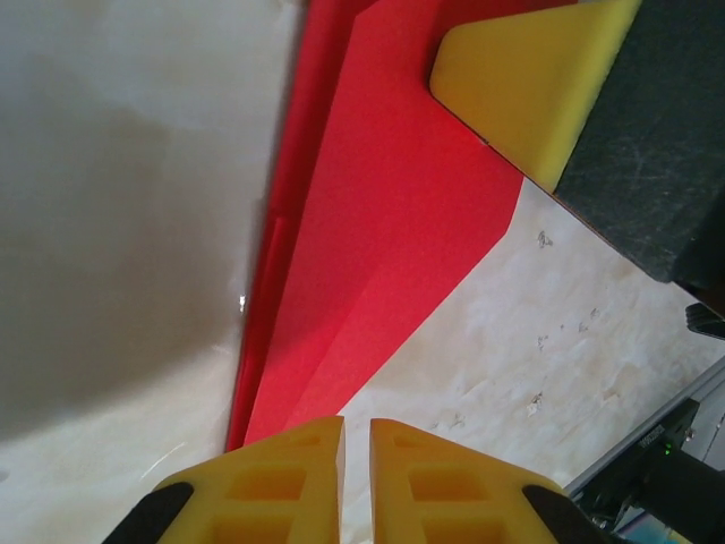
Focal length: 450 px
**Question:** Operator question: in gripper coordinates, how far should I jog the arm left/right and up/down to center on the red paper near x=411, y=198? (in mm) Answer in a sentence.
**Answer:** The in-plane displacement from the gripper axis to the red paper near x=411, y=198 amounts to 15 mm right and 37 mm up.

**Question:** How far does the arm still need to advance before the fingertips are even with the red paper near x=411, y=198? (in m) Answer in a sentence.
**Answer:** Measured along the approach axis, the fingertips are short of the red paper near x=411, y=198 by 0.051 m.

